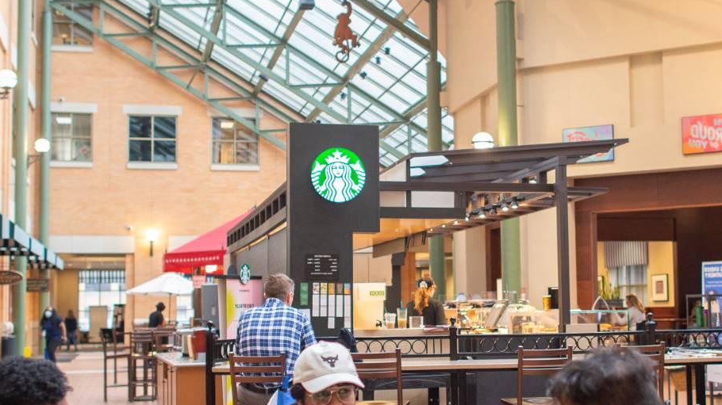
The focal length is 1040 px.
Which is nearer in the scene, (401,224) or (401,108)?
(401,224)

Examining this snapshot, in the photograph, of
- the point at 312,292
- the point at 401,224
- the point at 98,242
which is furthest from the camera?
the point at 98,242

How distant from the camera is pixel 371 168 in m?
9.63

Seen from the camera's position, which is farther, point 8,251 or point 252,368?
point 8,251

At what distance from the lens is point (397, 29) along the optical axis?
2073 centimetres

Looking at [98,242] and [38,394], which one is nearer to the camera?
[38,394]

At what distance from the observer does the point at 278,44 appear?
24766mm

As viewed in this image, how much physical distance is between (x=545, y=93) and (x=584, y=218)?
2.07 metres

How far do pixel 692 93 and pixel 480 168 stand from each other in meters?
4.61

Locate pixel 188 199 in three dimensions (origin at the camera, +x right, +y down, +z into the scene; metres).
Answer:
(-4.91, -0.08, 30.27)

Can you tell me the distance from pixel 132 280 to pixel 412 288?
33.5ft

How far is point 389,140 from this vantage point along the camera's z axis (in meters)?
27.4

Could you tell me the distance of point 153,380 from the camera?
601 inches

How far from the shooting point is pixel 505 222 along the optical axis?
16.0 meters

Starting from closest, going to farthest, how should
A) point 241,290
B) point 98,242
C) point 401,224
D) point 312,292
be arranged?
point 312,292 < point 241,290 < point 401,224 < point 98,242

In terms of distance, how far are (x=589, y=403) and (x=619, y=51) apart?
14.1 m

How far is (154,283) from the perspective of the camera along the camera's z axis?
57.9 feet

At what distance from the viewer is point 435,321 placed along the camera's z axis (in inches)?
489

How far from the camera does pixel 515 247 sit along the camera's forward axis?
1599cm

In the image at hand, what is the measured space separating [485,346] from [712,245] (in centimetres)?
1168

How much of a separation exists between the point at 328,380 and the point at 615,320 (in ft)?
31.4

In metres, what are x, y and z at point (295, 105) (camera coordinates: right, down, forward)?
(-1.85, -2.77, 30.29)

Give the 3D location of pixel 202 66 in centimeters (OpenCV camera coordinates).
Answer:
(-442, -383, 2990)
